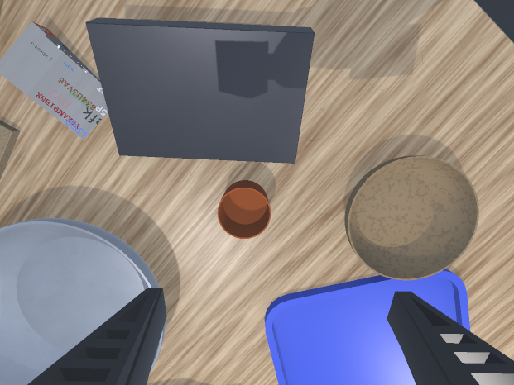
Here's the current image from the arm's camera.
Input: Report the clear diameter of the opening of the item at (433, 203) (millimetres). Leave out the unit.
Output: 114
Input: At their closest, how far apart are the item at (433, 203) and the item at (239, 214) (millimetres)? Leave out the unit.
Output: 70
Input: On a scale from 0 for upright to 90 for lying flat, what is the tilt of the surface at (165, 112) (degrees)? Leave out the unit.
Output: 65
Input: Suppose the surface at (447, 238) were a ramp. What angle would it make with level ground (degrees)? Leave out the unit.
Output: 62
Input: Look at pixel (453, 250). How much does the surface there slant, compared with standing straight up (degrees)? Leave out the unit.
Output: 7
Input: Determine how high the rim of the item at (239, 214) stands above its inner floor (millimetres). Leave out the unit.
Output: 39
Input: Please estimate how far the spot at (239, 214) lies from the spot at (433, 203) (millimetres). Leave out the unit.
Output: 196
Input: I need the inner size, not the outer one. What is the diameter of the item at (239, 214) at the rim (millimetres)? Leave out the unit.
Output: 46
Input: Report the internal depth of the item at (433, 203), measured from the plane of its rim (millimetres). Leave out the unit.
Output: 36
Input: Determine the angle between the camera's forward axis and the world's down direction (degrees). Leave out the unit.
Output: 12
